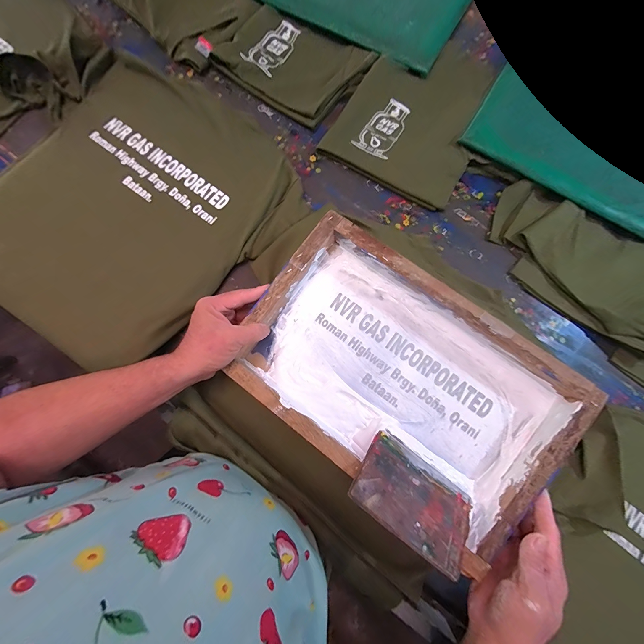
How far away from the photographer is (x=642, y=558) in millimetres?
419

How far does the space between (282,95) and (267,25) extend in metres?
0.150

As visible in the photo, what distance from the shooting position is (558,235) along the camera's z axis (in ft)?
1.664

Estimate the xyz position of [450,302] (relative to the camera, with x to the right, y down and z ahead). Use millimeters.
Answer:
(170, -26, 391)

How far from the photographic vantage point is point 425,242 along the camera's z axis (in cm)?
51.6

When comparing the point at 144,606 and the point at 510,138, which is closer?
the point at 144,606

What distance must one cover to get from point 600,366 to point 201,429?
2.147 feet

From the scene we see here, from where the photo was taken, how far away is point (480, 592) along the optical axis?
345mm

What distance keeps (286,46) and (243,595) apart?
0.853 m

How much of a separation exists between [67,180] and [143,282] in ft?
0.776

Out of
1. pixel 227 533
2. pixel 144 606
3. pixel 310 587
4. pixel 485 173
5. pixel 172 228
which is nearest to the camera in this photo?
pixel 144 606

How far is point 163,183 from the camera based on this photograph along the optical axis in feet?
1.664

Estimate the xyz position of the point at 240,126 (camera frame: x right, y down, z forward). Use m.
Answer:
(-0.155, -0.370, 0.559)

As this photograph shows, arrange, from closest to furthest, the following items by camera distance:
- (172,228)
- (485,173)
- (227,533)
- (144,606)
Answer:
(144,606) → (227,533) → (172,228) → (485,173)

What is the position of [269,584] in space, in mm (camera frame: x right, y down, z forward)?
(-51, 258, 289)

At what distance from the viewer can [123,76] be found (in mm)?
556

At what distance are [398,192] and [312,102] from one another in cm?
23.7

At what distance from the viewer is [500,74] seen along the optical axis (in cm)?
57.0

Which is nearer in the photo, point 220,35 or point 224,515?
point 224,515

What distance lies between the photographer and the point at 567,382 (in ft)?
1.203

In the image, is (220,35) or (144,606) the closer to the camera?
(144,606)

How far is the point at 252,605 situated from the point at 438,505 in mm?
229

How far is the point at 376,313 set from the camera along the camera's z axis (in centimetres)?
44.1
